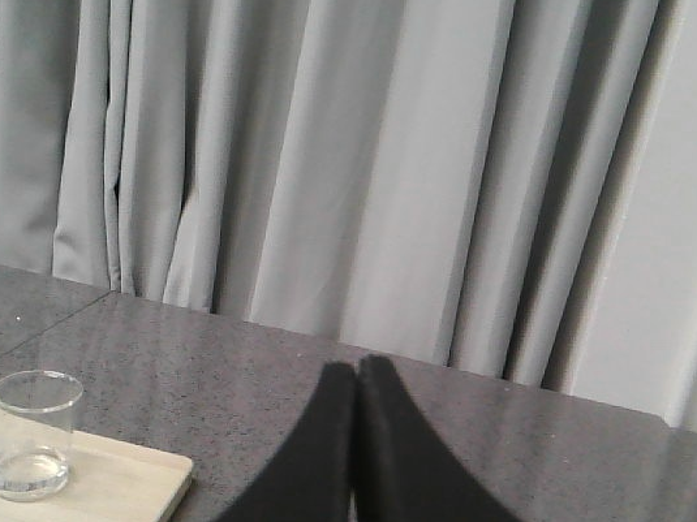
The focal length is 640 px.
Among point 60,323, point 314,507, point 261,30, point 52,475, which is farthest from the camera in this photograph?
point 261,30

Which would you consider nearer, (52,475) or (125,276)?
(52,475)

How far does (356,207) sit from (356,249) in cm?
5.3

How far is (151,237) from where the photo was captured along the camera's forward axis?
0.783m

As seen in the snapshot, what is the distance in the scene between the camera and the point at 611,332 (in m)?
0.749

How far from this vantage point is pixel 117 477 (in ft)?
1.391

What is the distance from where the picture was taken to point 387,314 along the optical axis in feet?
2.560

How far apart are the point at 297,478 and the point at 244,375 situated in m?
0.580

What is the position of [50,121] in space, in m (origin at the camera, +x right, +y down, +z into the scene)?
(-0.357, -0.168, 0.773)

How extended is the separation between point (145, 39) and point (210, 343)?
343 millimetres

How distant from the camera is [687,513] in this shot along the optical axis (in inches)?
21.99

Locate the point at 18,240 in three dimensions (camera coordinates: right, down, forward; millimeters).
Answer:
(-400, -26, 791)

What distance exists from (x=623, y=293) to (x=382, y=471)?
0.727 m

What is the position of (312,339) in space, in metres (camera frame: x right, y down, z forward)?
(-0.044, 0.094, 0.773)

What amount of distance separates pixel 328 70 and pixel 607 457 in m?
0.496

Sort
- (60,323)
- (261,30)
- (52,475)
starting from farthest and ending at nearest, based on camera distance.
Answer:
(261,30), (60,323), (52,475)

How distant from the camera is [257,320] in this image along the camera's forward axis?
2.577 ft

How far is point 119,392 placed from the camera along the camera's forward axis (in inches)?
22.18

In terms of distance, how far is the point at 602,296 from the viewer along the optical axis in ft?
2.428

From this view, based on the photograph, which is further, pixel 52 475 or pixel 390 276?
pixel 390 276

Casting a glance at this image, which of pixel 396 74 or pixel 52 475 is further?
pixel 396 74

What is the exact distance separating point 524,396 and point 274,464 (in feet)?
2.294

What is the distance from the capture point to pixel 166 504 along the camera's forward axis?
406 mm
